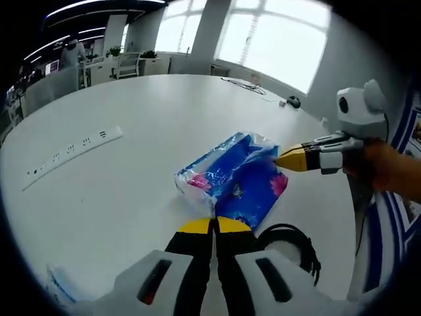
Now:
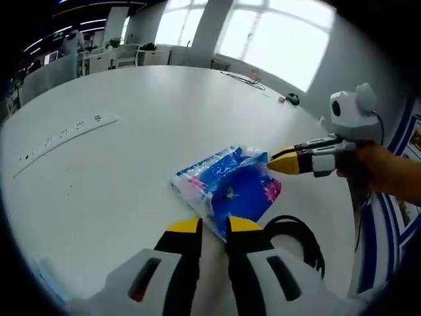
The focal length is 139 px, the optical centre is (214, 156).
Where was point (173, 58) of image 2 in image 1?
[173, 65]
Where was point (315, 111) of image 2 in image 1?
[316, 113]
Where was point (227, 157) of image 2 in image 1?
moved
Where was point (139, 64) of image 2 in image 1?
[140, 72]
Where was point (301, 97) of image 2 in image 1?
[302, 99]
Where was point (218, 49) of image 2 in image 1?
[217, 54]
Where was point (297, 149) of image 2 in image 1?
moved
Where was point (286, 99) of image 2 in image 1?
[287, 102]
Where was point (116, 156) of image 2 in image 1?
[123, 170]
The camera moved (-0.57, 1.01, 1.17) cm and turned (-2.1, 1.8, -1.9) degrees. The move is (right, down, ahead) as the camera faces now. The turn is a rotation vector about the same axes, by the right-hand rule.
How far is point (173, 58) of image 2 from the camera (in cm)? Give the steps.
In image 1: (173, 65)
Lens distortion: too large to triangulate
Depth by eye ~ 220.8 cm
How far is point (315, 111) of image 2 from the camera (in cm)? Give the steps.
In image 1: (316, 113)
Lens distortion: too large to triangulate
Depth by eye ~ 148.4 cm
